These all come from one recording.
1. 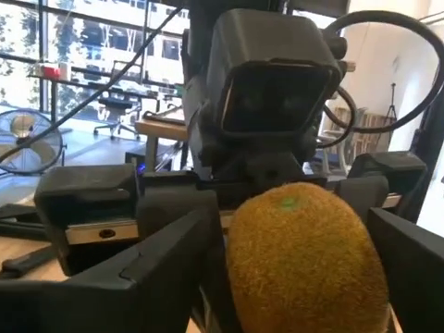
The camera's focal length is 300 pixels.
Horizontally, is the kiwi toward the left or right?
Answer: Right.
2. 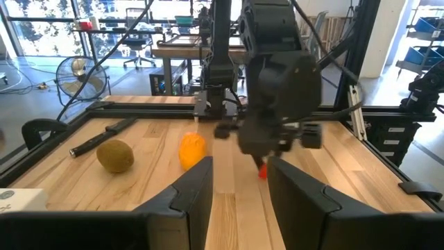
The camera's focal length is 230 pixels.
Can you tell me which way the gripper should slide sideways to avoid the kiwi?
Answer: Right.
